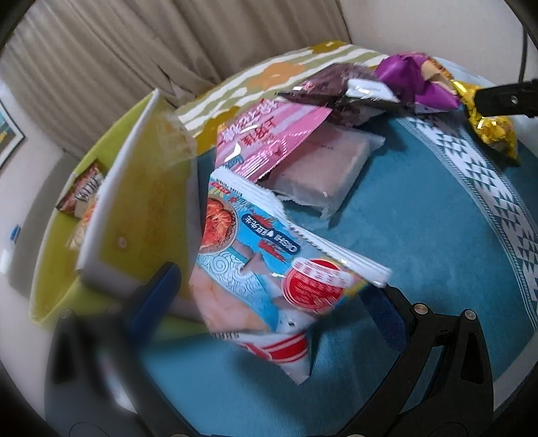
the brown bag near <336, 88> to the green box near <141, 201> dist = 173 mm
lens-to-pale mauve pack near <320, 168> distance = 149 mm
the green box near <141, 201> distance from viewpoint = 117 mm
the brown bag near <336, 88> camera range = 147 mm
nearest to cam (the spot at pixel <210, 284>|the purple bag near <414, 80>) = the spot at pixel <210, 284>
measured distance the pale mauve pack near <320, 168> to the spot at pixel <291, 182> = 24 mm
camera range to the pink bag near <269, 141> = 151 mm
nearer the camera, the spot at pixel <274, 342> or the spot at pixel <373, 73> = the spot at pixel <274, 342>
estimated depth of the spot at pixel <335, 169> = 146 mm
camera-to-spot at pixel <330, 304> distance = 75 mm
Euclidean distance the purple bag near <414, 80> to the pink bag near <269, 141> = 163 mm
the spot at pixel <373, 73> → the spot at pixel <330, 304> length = 187 mm
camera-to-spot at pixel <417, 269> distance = 111 mm
